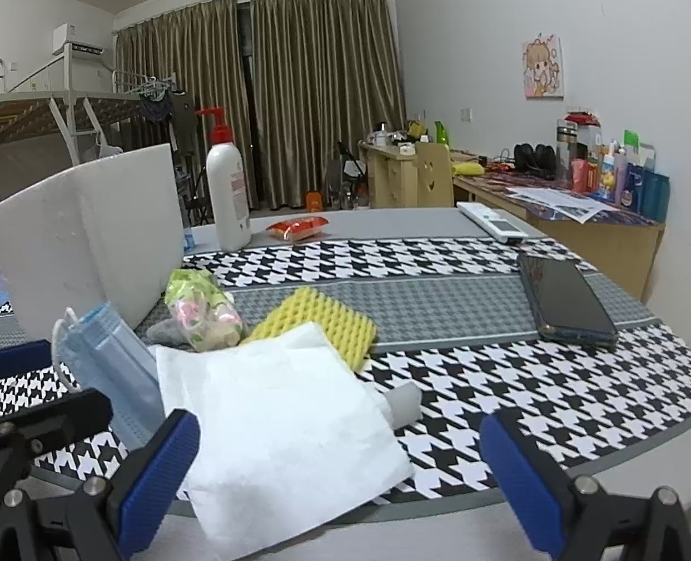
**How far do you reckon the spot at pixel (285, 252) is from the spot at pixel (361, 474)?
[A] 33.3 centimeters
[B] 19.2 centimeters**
[A] 33.3 centimeters

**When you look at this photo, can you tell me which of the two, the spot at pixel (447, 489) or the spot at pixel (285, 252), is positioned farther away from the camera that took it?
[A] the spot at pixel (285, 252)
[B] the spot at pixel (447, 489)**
[A] the spot at pixel (285, 252)

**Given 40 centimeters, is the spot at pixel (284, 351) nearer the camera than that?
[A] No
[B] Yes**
[B] Yes

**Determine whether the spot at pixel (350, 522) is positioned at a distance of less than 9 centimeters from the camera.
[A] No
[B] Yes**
[A] No

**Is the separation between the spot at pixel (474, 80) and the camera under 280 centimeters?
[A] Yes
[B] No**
[A] Yes

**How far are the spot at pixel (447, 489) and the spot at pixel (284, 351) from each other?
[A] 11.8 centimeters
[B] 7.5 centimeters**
[A] 11.8 centimeters

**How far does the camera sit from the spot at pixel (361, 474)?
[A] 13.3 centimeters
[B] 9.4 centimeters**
[A] 13.3 centimeters

